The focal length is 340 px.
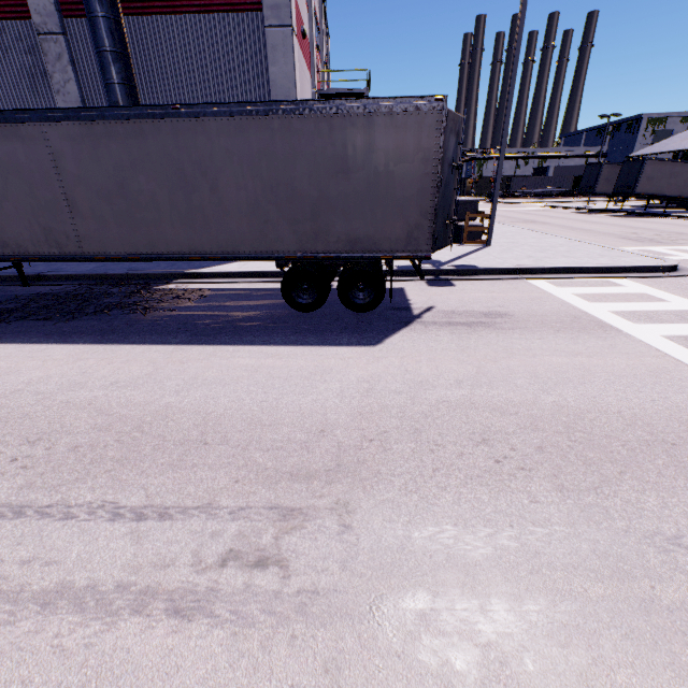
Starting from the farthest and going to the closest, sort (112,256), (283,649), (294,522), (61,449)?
(112,256) → (61,449) → (294,522) → (283,649)

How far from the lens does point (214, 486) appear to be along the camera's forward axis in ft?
10.6

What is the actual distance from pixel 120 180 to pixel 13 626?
7.35m

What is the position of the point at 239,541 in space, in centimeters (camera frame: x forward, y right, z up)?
(272, -83, -156)

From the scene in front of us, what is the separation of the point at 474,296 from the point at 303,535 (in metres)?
7.56

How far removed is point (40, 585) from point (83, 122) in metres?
7.74

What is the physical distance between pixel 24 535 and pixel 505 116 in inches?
649

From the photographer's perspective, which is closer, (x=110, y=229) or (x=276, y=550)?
(x=276, y=550)

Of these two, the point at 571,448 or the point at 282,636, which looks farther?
the point at 571,448

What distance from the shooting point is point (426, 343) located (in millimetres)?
6145

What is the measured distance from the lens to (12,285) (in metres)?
10.7

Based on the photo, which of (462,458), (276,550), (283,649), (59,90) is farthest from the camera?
(59,90)

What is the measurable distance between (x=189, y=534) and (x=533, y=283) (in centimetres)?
1026

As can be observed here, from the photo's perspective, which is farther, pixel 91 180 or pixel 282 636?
pixel 91 180

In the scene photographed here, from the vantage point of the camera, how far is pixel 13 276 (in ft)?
36.0

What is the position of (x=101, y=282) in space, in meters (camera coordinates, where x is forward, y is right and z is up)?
(10.62, -7.49, 1.91)

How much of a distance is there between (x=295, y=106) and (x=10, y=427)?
6.50 m

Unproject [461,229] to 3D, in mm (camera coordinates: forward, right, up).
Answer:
(15195, 5200, 5057)

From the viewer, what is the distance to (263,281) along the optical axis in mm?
10438

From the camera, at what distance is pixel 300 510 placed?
298 cm

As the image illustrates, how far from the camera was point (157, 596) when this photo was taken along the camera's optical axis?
2.36 m

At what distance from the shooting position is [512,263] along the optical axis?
36.3 ft

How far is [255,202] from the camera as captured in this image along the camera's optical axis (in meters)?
6.95
